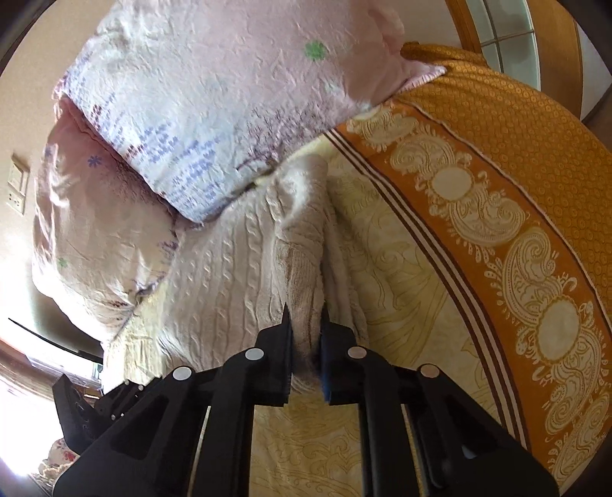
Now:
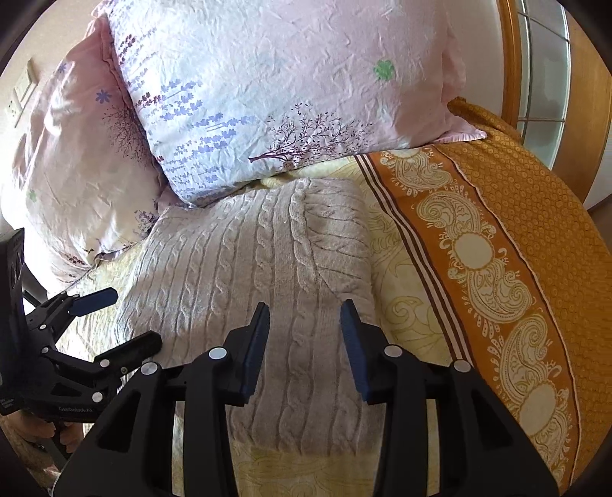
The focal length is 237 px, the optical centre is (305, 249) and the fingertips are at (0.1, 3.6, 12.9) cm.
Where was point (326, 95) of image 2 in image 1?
[274, 93]
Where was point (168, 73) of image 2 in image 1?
[140, 124]
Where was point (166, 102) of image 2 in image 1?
[148, 147]
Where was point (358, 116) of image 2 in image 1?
[310, 99]
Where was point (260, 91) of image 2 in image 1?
[219, 111]
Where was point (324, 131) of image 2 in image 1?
[287, 123]
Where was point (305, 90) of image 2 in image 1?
[255, 96]
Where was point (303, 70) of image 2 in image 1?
[245, 81]
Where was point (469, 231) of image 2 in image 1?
[443, 165]
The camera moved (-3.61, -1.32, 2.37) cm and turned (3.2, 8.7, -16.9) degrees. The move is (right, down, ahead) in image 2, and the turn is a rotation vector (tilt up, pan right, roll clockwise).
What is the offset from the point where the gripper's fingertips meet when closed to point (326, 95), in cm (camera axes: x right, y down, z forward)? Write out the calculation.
In image 1: (274, 93)
Lens distortion: large, but it mostly cancels out here
Without the rotation = (274, 93) rotated by (-3.2, -8.7, 16.9) degrees = (283, 101)
Disparity in x = 283 - 326 = -43 px
Pixels from centre = 283 - 305 = -22 px
Depth = (focal length * move right - pixels from centre * move ahead) / disparity = (237 * (-3.61) - (-22) * 2.37) / (-43) = (-855.57 - (-52.14)) / (-43) = -803.43 / (-43) = 18.7 cm
Right of the camera: about 2.0 cm
Down from the camera: about -14.4 cm
Offset = (right, down, depth) - fingertips = (2.0, -14.4, 18.7) - (0.1, 3.6, 12.9) = (1.9, -18.0, 5.8) cm
Between the fingers? no
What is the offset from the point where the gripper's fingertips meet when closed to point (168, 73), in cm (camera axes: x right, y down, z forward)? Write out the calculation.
In image 1: (140, 124)
Lens distortion: too large to triangulate
Estimated depth: about 16.2 cm
Right of the camera: about -14.1 cm
Down from the camera: about -18.2 cm
Offset = (right, down, depth) - fingertips = (-14.1, -18.2, 16.2) - (0.1, 3.6, 12.9) = (-14.2, -21.8, 3.3) cm
Between the fingers? no
